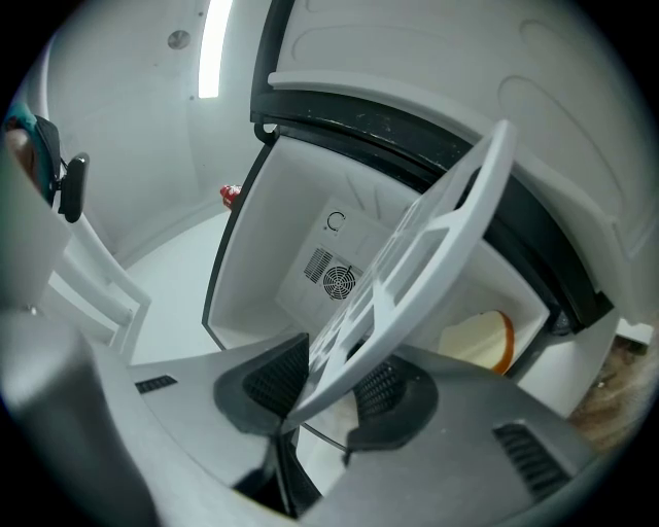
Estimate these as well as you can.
Find the depth of the surface at x=395, y=131.
Approximately 82 mm.
Estimate the camera's range to the surface at x=217, y=297.
Approximately 247 mm.
is the surface at x=205, y=277 behind the surface at x=227, y=230 depth-wise
Yes or no?
Yes.
Work out how far the surface at x=219, y=182 is from the camera's viewpoint.
Approximately 1826 mm.
Find the distance between the surface at x=321, y=173 and the camera.
Approximately 215 mm.
If I'm looking through this camera, how far away is the surface at x=203, y=155?
Approximately 1396 mm.
